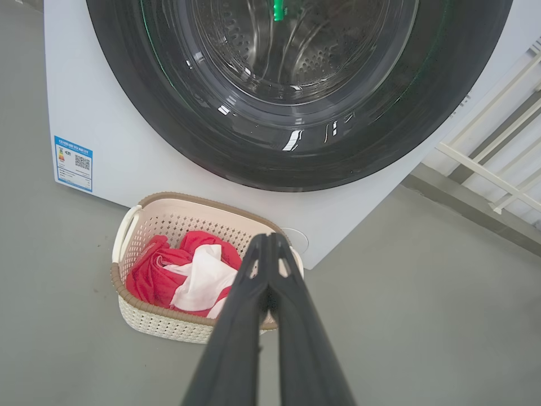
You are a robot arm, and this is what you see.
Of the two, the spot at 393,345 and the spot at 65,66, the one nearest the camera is the spot at 65,66.
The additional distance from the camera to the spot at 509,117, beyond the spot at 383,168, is 0.849 m.
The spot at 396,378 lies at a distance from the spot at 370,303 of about 0.194 m.
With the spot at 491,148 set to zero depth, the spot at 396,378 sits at -0.720 m.
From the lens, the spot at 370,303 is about 0.777 m away.
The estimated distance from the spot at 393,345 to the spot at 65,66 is 0.925 m.
